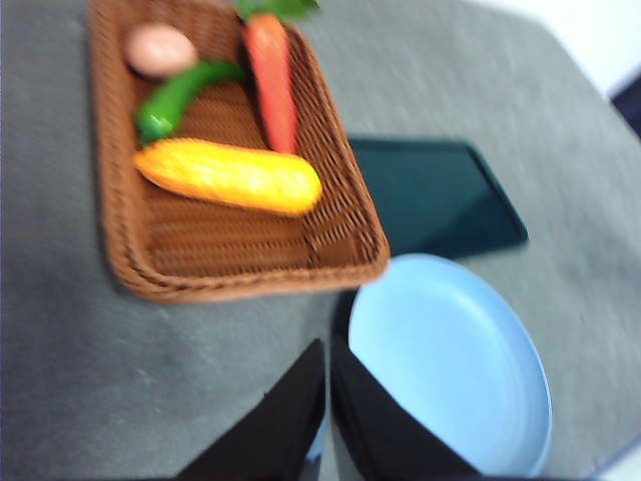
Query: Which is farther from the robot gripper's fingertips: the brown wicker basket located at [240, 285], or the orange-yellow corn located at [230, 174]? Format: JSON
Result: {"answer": "orange-yellow corn"}
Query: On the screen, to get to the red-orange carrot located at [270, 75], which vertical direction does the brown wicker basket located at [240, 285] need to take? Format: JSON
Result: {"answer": "up"}
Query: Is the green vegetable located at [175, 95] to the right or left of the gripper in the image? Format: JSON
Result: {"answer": "left"}
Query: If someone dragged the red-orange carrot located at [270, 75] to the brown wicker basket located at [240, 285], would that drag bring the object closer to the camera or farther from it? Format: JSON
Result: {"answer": "closer"}
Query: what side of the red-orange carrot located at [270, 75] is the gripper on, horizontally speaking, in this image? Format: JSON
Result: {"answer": "right"}
